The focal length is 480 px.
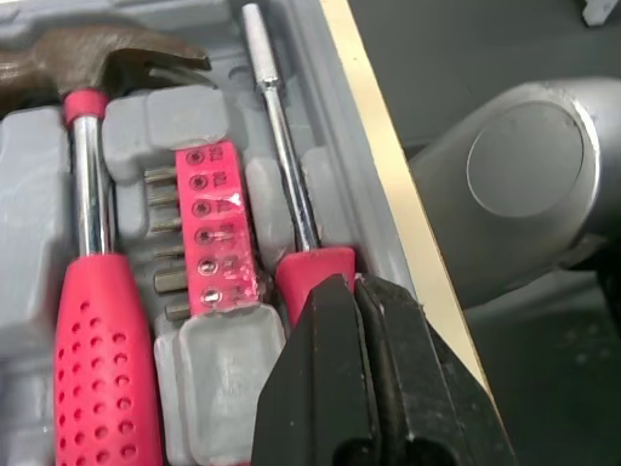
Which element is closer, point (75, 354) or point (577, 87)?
point (75, 354)

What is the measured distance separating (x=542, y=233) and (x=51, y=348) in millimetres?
199

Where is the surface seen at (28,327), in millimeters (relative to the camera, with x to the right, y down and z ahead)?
(-65, 22, 109)

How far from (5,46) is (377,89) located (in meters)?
0.117

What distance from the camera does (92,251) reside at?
116 millimetres

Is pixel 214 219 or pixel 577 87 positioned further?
pixel 577 87

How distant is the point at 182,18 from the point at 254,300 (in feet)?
0.318

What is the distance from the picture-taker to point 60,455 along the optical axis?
0.097 meters

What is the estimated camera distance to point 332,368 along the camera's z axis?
0.212 ft

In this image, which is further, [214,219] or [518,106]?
[518,106]

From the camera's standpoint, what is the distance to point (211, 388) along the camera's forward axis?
101 mm

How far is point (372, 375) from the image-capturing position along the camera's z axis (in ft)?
0.221

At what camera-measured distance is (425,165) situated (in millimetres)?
265

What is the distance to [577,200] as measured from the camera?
20.4 cm

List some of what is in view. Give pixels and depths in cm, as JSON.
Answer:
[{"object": "pink bit holder", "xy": [212, 253], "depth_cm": 11.5}, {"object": "long driver", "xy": [300, 203], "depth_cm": 12.6}, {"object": "hammer", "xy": [102, 350], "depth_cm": 10.2}]

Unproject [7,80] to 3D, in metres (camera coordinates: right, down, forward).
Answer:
(-0.088, -0.044, 0.139)

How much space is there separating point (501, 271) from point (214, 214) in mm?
172

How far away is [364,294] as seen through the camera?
8.6 cm
